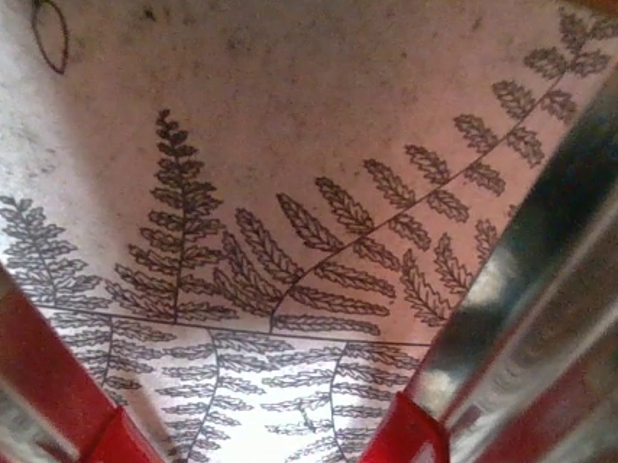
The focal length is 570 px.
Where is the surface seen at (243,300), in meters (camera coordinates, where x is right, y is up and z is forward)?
(-0.008, -0.009, 0.072)

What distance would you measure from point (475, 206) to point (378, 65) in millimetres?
23

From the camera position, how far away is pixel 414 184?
0.067m

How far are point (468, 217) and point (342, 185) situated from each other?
0.056ft

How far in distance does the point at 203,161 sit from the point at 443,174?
27 millimetres

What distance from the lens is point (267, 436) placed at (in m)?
0.091

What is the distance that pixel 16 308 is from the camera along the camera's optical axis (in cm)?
5.2

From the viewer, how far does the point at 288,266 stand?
70 mm

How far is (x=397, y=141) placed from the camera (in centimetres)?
6.3

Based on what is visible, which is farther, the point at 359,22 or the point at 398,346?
the point at 398,346

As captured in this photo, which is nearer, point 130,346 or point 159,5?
point 159,5

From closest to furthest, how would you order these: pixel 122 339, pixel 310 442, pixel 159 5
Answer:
pixel 159 5 < pixel 122 339 < pixel 310 442

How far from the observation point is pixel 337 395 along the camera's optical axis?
8.8 cm

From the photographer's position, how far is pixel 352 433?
95mm

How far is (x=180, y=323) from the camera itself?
0.238ft

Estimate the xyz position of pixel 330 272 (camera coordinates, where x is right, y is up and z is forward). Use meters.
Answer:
(0.003, -0.005, 0.072)

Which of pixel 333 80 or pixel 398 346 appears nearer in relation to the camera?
pixel 333 80

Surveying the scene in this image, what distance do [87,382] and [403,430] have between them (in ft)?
0.135

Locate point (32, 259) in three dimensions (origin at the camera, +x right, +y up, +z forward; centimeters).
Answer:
(-3.2, -0.3, 6.2)

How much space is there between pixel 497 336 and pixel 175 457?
59 mm

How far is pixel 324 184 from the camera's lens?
64 millimetres

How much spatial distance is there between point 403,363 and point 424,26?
0.050 meters

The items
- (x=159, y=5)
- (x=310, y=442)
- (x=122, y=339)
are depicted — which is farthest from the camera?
(x=310, y=442)
